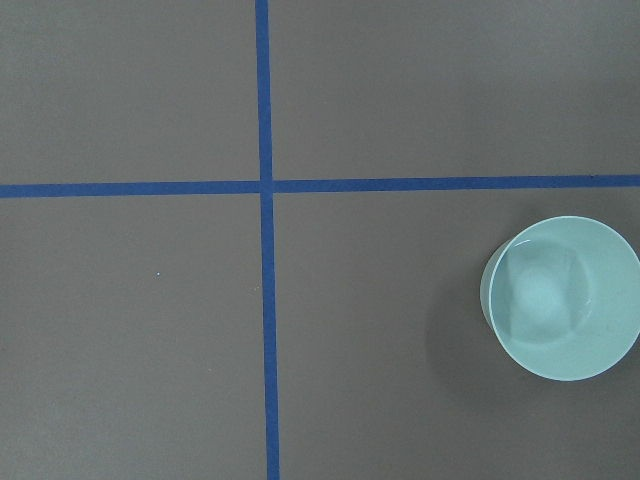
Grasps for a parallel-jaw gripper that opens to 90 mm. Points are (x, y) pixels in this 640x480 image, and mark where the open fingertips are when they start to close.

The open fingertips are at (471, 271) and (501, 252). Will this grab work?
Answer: No

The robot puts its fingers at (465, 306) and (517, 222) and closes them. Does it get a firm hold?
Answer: No

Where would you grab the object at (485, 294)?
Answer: [[466, 261], [502, 271]]

